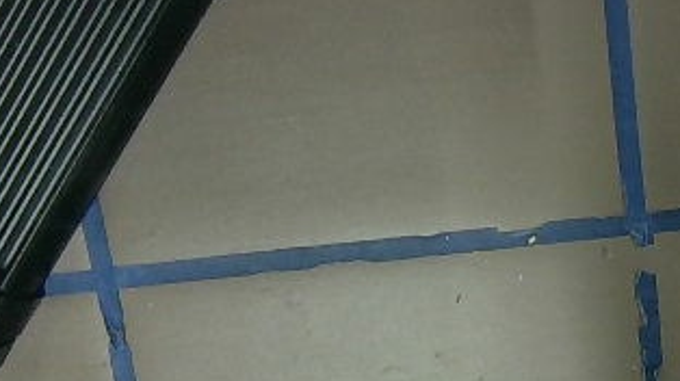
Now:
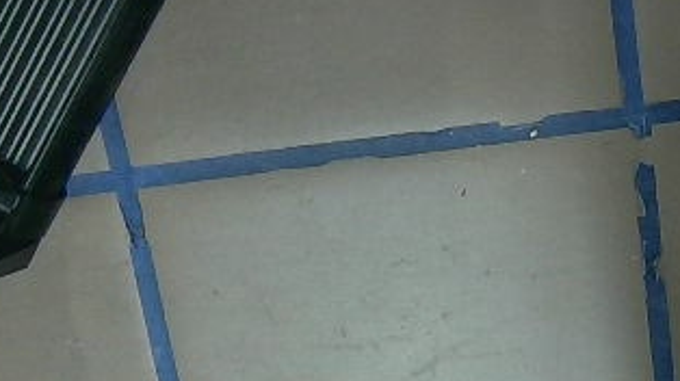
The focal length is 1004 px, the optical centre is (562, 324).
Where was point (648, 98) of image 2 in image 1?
[651, 206]
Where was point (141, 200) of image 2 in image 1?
[123, 300]
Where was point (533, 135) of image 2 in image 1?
[532, 241]
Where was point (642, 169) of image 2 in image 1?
[643, 278]
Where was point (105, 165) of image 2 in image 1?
[86, 265]
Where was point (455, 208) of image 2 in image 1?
[449, 315]
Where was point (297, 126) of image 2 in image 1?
[287, 228]
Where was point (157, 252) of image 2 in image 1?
[137, 354]
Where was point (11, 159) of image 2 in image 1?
out of view
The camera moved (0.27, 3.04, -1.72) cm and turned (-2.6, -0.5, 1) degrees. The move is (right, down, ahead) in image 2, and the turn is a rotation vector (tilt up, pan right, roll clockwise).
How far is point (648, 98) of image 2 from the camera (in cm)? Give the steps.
Same point in image 1: (651, 206)
Lens distortion: small
With the camera's turn undone = (651, 206) rotated by (2.6, 0.5, -1) degrees = (658, 158)
Shift in y = 158 - 98 = 60 px
Pixels from centre = 158 - 324 = -166 px
Depth = (focal length * move down - pixels from centre * move ahead) / shift = (1004 * 3.04 - (-166) * (-1.72)) / 60 = (3052.16 - 285.52) / 60 = 2766.64 / 60 = 46.1 cm
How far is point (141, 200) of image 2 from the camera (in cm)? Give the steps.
Same point in image 1: (123, 300)
Lens distortion: small
With the camera's turn undone = (123, 300) rotated by (2.6, 0.5, -1) degrees = (132, 262)
Shift in y = 262 - 200 = 62 px
Pixels from centre = 262 - 324 = -62 px
Depth = (focal length * move down - pixels from centre * move ahead) / shift = (1004 * 3.04 - (-62) * (-1.72)) / 62 = (3052.16 - 106.64) / 62 = 2945.52 / 62 = 47.5 cm
